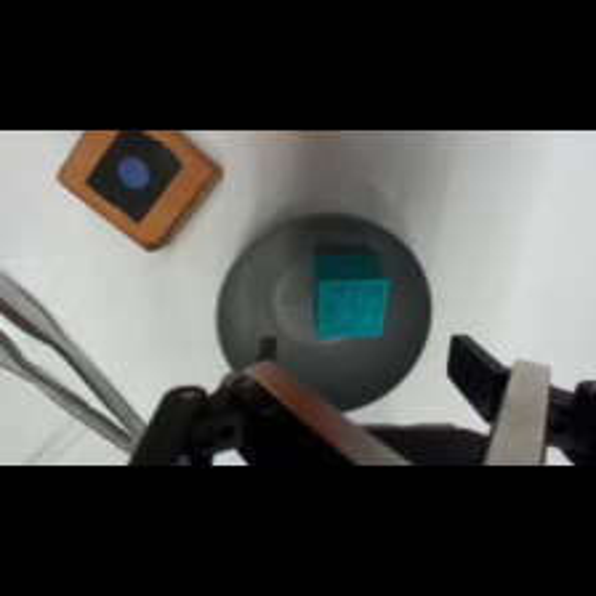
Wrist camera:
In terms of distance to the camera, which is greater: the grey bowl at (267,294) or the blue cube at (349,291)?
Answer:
the grey bowl
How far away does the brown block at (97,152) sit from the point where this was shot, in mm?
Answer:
241mm
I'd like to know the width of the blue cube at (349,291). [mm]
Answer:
54mm
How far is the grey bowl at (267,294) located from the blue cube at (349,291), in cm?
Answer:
9.6cm
